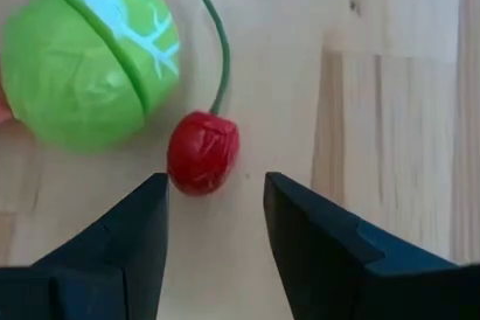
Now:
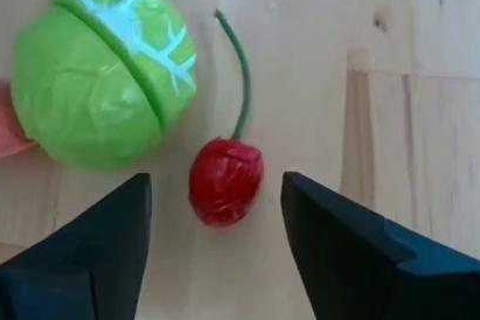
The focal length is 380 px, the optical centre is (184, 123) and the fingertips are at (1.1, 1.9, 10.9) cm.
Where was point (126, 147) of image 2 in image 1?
[110, 130]
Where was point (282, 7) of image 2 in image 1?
out of view
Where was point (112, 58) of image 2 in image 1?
[98, 42]
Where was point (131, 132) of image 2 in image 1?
[115, 115]
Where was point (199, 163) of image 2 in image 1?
[177, 134]
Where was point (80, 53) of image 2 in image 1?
[67, 36]
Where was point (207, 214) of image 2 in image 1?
[184, 183]
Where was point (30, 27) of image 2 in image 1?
[19, 11]
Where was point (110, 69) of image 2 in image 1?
[96, 52]
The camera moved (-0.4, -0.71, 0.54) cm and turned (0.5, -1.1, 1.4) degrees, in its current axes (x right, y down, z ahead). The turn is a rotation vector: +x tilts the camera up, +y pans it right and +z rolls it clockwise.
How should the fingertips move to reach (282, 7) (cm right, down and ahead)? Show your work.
Same point in image 1: out of view, so can't triangulate
Depth: about 12.8 cm
Right of the camera = (x - centre x) * depth / focal length = (282 - 184) * 12.8 / 380 = 3.3 cm
Down from the camera = (y - centre y) * depth / focal length = (7 - 123) * 12.8 / 380 = -3.9 cm
From the fingertips = (right, down, depth) - fingertips = (3.3, -3.9, 12.8) - (1.1, 1.9, 10.9) = (2.2, -5.8, 1.9) cm
Between the fingers? no
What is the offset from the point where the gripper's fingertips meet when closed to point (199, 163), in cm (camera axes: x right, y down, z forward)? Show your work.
Same point in image 1: (177, 134)
Lens distortion: small
Corrected for the turn = (177, 134) rotated by (-0.5, 1.1, -1.4) degrees = (185, 137)
Parallax in y = 137 - 163 = -26 px
Pixels from centre = 137 - 123 = 14 px
Depth = (focal length * move down - pixels from centre * move ahead) / parallax = (380 * (-0.71) - 14 * 0.54) / (-26) = (-269.8 - 7.56) / (-26) = -277.36 / (-26) = 10.7 cm
Right of the camera = (x - centre x) * depth / focal length = (199 - 184) * 10.7 / 380 = 0.4 cm
Down from the camera = (y - centre y) * depth / focal length = (163 - 123) * 10.7 / 380 = 1.1 cm
From the fingertips = (right, down, depth) - fingertips = (0.4, 1.1, 10.7) - (1.1, 1.9, 10.9) = (-0.7, -0.8, -0.2) cm
Between the fingers? yes
